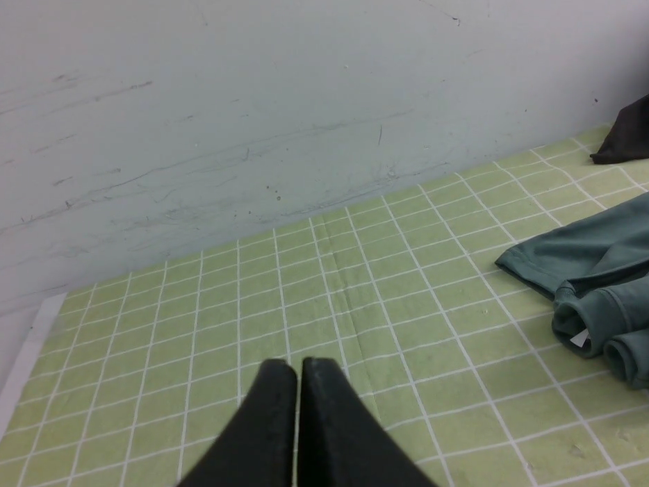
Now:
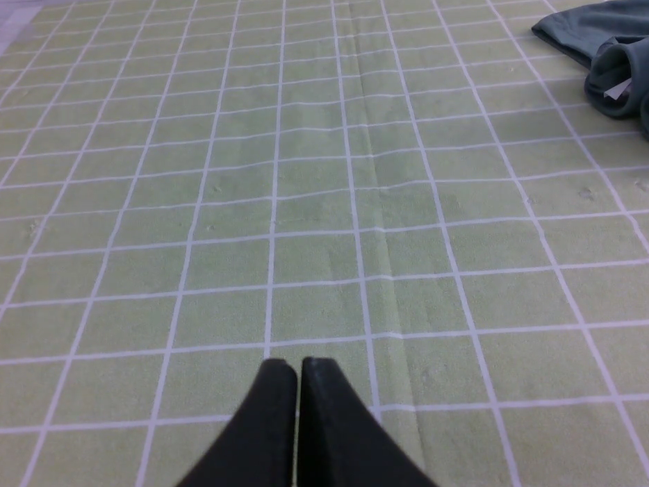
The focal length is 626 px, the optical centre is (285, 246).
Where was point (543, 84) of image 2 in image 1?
[517, 325]
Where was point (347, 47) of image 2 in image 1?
[340, 303]
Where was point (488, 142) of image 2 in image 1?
[482, 401]
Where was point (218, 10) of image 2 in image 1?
[222, 276]
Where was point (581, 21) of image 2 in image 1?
[536, 252]
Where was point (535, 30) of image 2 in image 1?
[498, 264]
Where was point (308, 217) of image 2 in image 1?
out of view
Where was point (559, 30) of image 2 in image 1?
[519, 264]
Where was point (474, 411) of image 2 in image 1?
out of view
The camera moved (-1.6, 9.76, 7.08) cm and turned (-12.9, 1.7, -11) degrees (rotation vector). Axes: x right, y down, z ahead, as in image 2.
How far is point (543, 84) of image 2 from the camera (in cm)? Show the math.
Same point in image 1: (517, 325)
Lens distortion: small
With the camera's turn undone = (517, 325) rotated by (12.9, -1.7, 11) degrees = (488, 224)
Shift in y = 224 - 84 = 140 px
Pixels from centre = 224 - 246 = -22 px
Depth = (focal length * move down - pixels from centre * move ahead) / shift = (626 * 9.76 - (-22) * 7.08) / 140 = (6109.76 - (-155.76)) / 140 = 6265.52 / 140 = 44.8 cm
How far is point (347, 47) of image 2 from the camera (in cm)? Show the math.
Same point in image 1: (340, 303)
Lens distortion: small
With the camera's turn undone = (340, 303) rotated by (12.9, -1.7, 11) degrees = (323, 170)
Shift in y = 170 - 47 = 123 px
Pixels from centre = 170 - 246 = -76 px
Depth = (focal length * move down - pixels from centre * move ahead) / shift = (626 * 9.76 - (-76) * 7.08) / 123 = (6109.76 - (-538.08)) / 123 = 6647.84 / 123 = 54.0 cm
